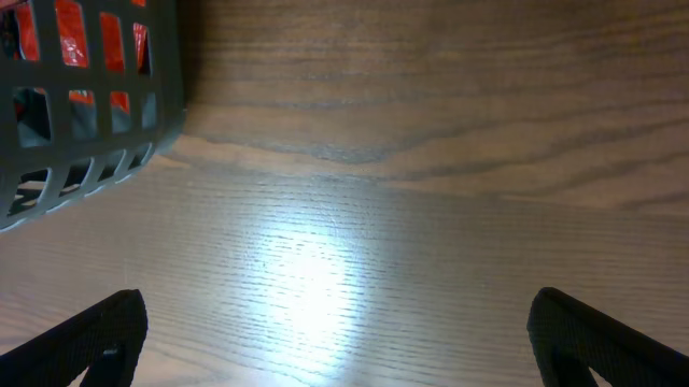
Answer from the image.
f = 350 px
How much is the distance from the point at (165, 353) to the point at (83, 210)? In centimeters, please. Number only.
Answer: 14.2
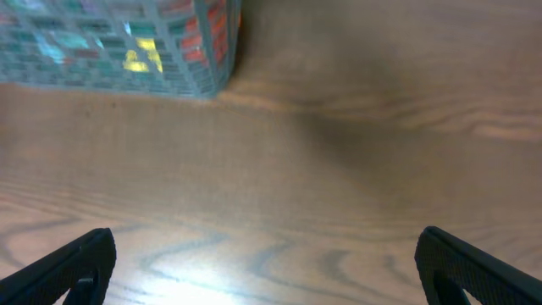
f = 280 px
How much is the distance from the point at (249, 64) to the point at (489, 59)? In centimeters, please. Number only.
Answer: 37.7
